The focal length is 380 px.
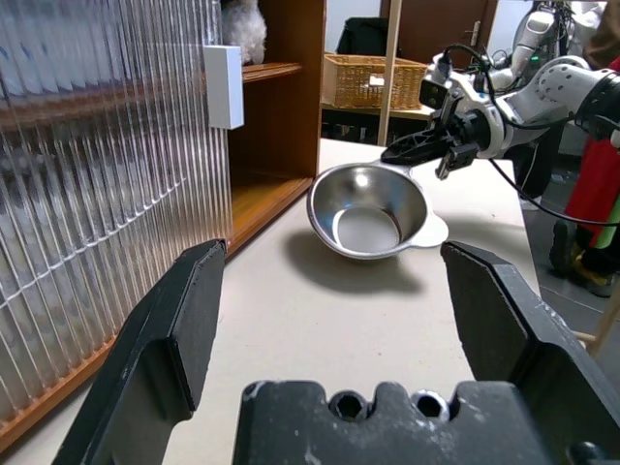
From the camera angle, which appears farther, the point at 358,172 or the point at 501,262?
the point at 358,172

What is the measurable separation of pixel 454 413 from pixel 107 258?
0.234 metres

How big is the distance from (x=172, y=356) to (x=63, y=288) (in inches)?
7.33

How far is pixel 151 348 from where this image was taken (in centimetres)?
6.8

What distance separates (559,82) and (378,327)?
1.136 feet

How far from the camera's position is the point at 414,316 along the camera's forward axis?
313 millimetres

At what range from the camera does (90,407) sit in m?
0.060

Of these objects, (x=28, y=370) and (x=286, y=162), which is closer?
(x=28, y=370)

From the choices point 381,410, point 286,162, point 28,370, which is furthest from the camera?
point 286,162

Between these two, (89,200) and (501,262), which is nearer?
(501,262)

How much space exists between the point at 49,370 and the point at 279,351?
14.1 cm

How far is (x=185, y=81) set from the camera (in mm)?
275

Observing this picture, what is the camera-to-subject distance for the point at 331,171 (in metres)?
0.424

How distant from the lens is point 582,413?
0.206 ft

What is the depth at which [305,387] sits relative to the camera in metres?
0.064

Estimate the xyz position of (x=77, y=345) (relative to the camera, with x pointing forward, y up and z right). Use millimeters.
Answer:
(233, -69, -142)

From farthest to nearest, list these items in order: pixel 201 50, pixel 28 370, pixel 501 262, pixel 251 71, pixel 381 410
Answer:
pixel 251 71
pixel 201 50
pixel 28 370
pixel 501 262
pixel 381 410

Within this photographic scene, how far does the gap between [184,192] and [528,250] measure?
36.4cm

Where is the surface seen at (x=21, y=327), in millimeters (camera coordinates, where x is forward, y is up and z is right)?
(199, -50, -151)

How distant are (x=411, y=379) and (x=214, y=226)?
20.3 centimetres

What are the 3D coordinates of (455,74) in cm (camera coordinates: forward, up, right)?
(48.0, 20.2, 18.5)

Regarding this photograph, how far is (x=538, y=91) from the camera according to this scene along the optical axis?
1.424 ft

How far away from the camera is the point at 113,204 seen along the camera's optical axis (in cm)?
23.6
